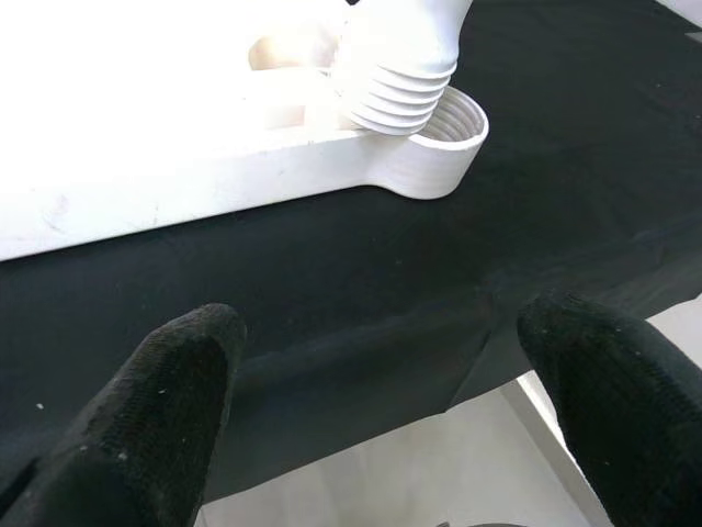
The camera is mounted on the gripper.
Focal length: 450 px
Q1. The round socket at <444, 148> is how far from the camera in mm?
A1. 244 mm

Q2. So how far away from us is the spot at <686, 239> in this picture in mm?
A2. 306 mm

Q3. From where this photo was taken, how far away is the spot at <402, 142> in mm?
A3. 240 mm

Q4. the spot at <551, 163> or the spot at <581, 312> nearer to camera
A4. The spot at <581, 312>

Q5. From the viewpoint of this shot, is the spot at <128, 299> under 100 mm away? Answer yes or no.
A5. No

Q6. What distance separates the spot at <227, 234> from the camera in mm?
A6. 235 mm

